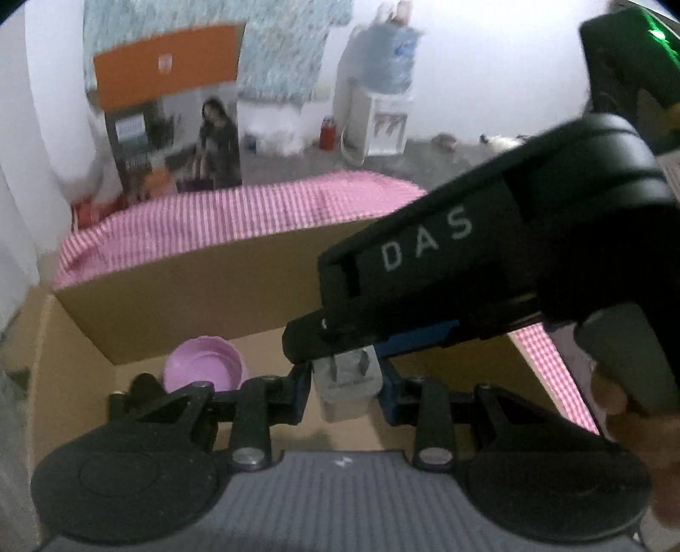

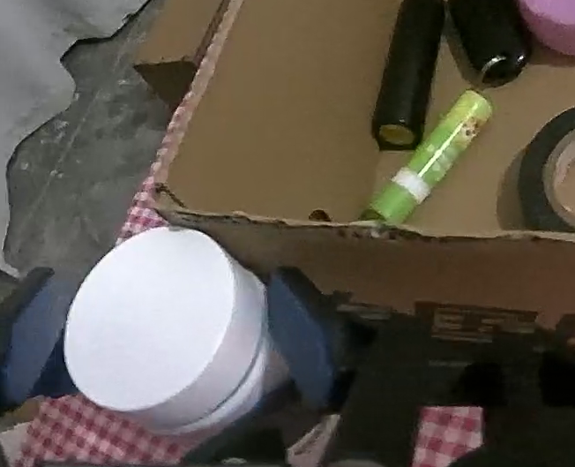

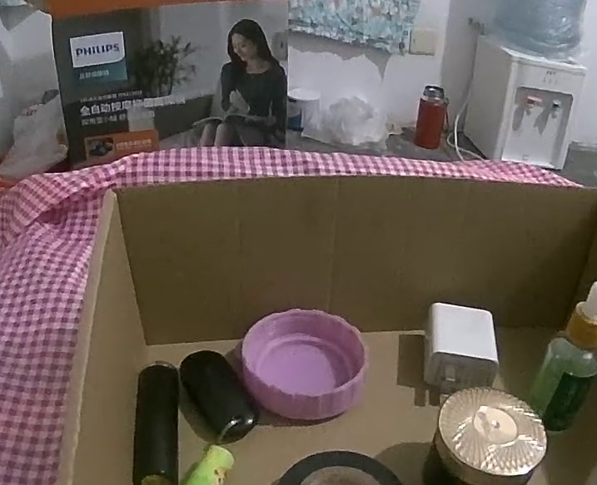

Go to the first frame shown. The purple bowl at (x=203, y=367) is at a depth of 25.5 centimeters.
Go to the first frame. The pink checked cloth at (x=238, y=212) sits 41.0 centimeters from the camera.
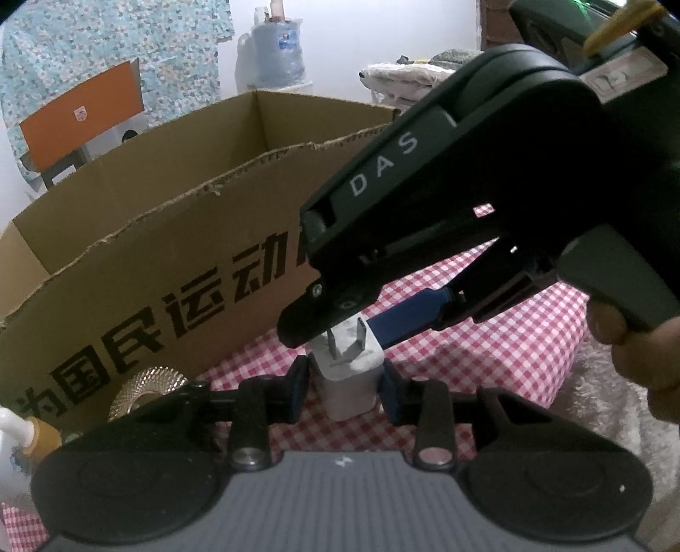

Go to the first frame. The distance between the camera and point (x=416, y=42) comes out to 122.0 centimeters.
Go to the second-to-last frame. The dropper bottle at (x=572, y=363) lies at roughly 32.8 centimeters from the camera.
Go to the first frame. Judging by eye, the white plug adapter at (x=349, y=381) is 11.8 centimeters from the camera.
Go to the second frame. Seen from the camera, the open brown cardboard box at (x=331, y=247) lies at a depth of 15.1 centimeters.
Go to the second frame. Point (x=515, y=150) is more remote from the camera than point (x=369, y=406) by 19.3 centimeters.
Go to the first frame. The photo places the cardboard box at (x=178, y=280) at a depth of 22.3 centimeters.
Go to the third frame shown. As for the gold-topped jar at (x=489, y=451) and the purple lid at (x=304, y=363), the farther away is the purple lid.
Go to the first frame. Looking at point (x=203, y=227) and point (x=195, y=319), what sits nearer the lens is point (x=195, y=319).
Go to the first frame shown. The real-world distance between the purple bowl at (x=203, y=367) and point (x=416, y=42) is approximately 171.8 centimeters.
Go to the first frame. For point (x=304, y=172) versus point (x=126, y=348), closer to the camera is point (x=126, y=348).
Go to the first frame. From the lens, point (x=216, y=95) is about 84.8 centimeters away.
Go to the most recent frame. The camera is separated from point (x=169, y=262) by 13.2 centimeters.
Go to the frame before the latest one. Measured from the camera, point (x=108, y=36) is 113.6 centimeters away.
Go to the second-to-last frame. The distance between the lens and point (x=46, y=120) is 155.6 centimeters.
